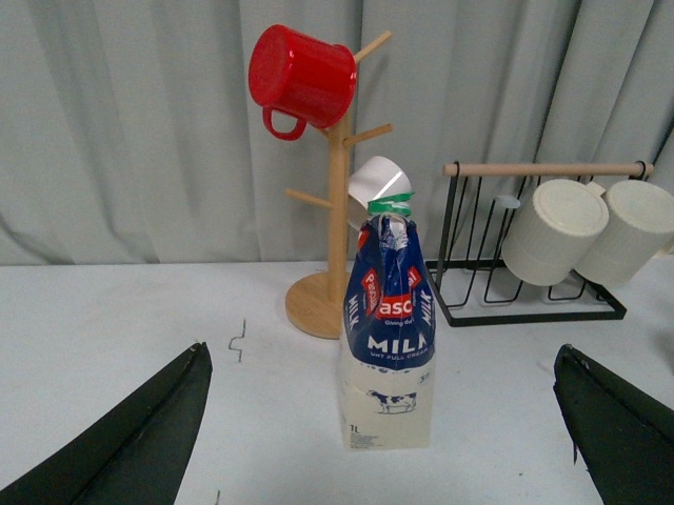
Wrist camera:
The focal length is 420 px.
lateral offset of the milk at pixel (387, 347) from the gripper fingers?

right: 2.4 cm

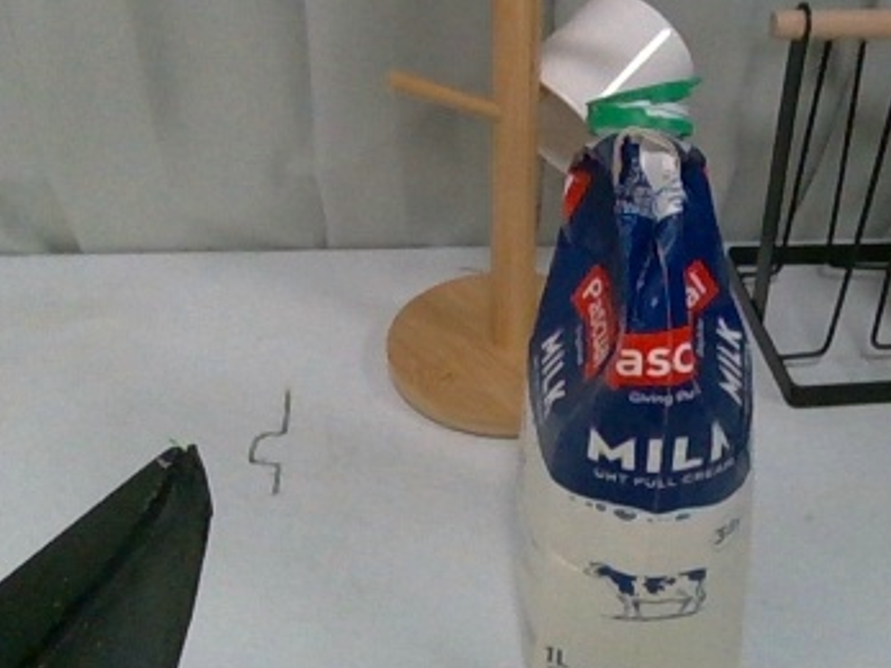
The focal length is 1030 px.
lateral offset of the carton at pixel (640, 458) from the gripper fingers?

right: 2.5 cm

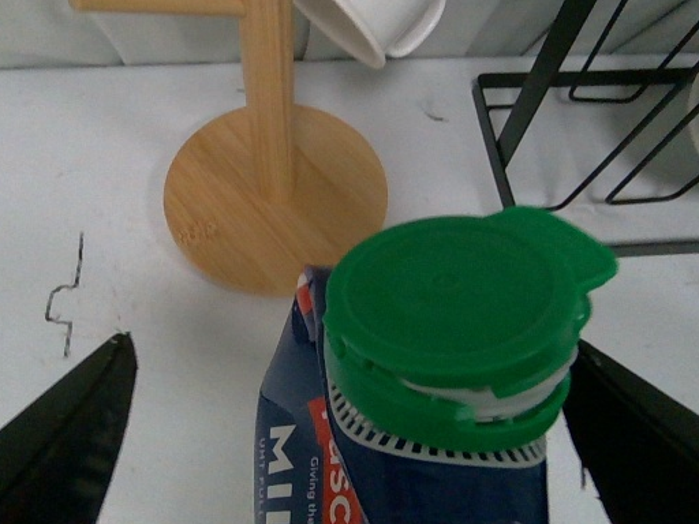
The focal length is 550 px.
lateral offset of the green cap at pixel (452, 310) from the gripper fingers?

right: 1.0 cm

